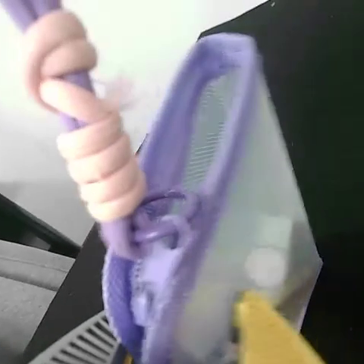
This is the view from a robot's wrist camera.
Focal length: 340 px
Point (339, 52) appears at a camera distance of 35 centimeters.
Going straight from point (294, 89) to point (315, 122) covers 6 centimeters.
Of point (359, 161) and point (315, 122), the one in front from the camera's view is point (359, 161).
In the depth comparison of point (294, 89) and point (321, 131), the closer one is point (321, 131).
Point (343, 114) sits 31 centimeters from the camera.
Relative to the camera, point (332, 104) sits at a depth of 32 centimeters.
